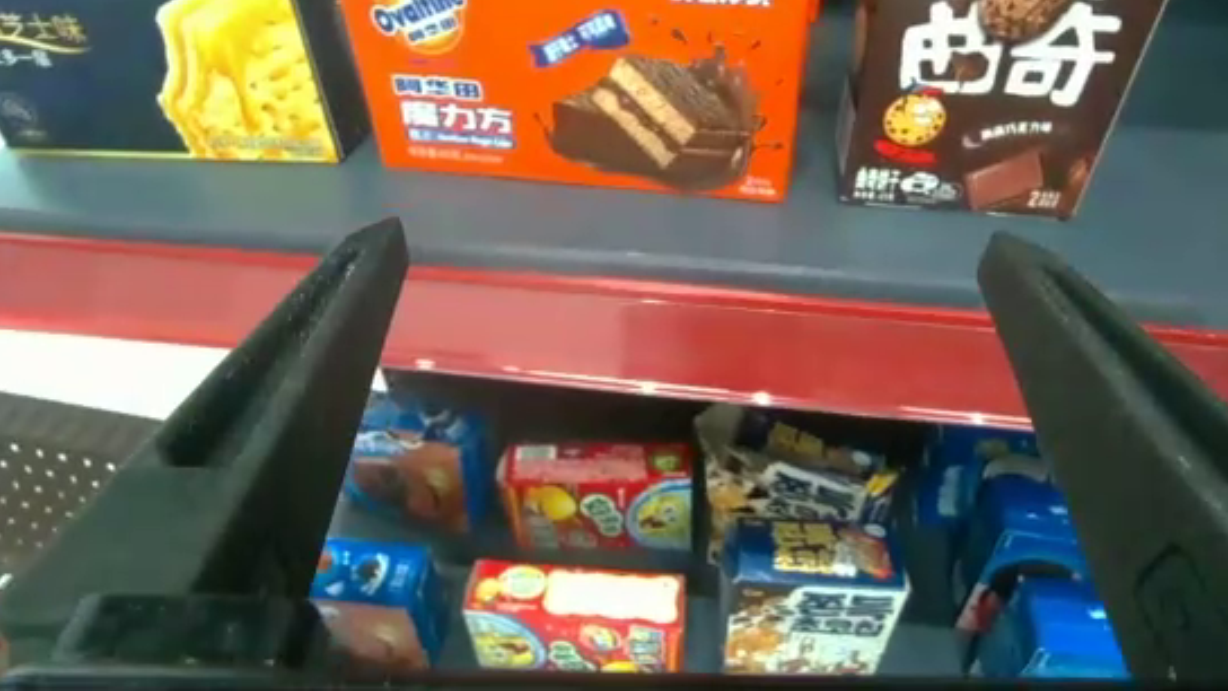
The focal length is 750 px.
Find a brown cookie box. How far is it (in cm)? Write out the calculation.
Location: (1019, 37)
Edges: (858, 27), (1144, 49)
Size in pixels = √((1144 − 858)² + (49 − 27)²) = 287 px
Real size ≈ 9.4 cm
Depth = focal length × real size ÷ size in pixels = 750 × 9.4 ÷ 287 = 24.6 cm
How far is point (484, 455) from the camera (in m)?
0.639
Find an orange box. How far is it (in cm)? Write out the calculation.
Location: (579, 37)
Edges: (349, 22), (799, 61)
Size in pixels = √((799 − 349)² + (61 − 22)²) = 452 px
Real size ≈ 17.1 cm
Depth = focal length × real size ÷ size in pixels = 750 × 17.1 ÷ 452 = 28.4 cm
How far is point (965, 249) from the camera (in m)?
0.279
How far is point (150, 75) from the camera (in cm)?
31.4
